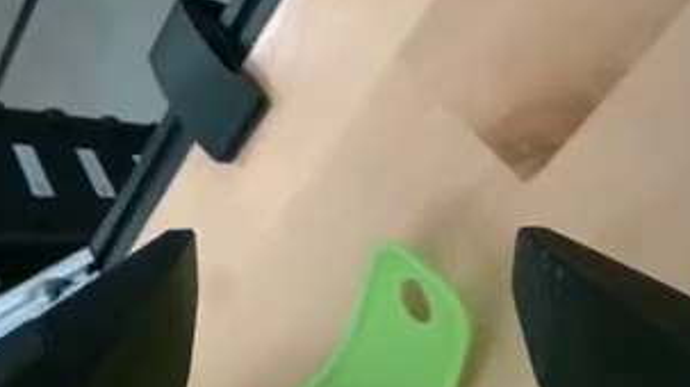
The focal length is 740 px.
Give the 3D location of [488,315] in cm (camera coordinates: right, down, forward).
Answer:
(3.1, 2.6, 16.7)

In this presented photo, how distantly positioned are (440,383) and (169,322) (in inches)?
3.82

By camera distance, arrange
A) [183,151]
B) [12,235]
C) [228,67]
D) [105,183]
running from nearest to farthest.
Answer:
1. [228,67]
2. [183,151]
3. [12,235]
4. [105,183]

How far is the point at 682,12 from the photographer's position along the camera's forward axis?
0.467 ft

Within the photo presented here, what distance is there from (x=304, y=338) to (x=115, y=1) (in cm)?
155.7

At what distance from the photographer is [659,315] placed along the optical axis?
0.079 meters

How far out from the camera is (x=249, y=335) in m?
0.217

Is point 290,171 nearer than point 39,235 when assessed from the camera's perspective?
Yes

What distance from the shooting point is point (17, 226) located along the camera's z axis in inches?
15.90

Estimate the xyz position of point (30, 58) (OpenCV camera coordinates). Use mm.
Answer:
(-825, -353, 1846)

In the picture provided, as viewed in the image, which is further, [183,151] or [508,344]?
[183,151]

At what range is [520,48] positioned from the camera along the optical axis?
0.164 metres

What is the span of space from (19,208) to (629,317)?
1.313 feet

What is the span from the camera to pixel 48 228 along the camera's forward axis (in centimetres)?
41.4

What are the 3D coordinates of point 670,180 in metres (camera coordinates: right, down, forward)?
(0.060, -0.003, 0.143)

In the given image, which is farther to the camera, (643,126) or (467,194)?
(467,194)

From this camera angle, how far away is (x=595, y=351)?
8.7 cm

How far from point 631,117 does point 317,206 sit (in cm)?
8.5

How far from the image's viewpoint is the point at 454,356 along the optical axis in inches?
6.50

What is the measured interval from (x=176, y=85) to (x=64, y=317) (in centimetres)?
17.0

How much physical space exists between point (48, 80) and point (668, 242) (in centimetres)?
184.4

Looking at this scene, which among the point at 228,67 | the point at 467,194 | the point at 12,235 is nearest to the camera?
the point at 467,194

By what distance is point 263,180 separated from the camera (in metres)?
0.216
